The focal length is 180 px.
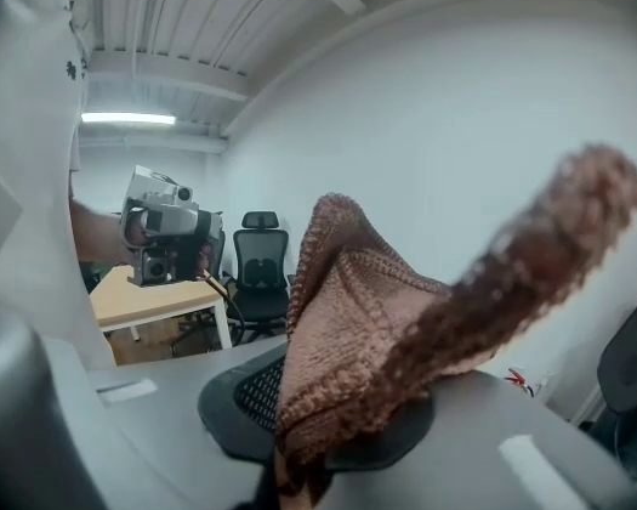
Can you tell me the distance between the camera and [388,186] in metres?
0.898

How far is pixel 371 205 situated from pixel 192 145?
293.4cm

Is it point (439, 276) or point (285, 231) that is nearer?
point (439, 276)

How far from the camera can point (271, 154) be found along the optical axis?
62.58 inches

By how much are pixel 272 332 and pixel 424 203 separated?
56.03 inches

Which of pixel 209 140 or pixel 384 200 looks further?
pixel 209 140

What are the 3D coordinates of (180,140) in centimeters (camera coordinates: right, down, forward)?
(-210.7, -171.5, 212.9)

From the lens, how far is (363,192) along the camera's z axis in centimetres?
101.0

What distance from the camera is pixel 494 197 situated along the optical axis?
0.567 meters

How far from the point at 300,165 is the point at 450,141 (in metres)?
1.035

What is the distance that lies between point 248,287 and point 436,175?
152.7 centimetres

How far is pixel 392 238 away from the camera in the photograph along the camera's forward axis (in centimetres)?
93.6

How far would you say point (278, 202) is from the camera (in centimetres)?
159.8

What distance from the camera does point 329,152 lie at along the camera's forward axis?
112.6 centimetres

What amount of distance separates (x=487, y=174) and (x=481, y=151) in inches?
4.20

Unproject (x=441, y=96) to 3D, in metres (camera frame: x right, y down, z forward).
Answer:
(0.584, -0.765, 0.605)

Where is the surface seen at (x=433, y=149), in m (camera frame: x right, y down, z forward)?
(0.542, -0.498, 0.704)

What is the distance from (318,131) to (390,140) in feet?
1.866

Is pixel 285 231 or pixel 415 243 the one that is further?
pixel 285 231

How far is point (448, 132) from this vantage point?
0.638 meters

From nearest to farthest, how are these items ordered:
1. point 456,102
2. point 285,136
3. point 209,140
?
point 456,102 → point 285,136 → point 209,140

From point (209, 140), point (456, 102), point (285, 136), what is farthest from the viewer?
point (209, 140)

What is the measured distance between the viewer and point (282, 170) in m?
1.503
